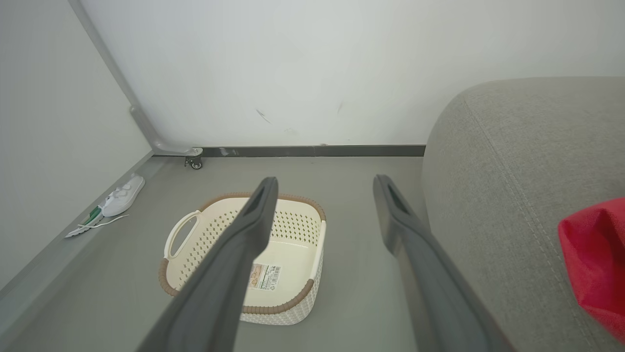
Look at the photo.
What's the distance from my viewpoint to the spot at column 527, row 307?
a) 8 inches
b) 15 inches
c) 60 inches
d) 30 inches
a)
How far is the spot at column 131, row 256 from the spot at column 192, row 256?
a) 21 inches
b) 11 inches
b)
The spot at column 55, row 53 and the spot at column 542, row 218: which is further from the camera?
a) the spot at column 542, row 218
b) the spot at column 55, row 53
b)
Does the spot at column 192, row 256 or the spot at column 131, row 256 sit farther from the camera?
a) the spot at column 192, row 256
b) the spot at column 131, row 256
b)
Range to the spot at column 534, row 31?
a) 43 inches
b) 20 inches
b)
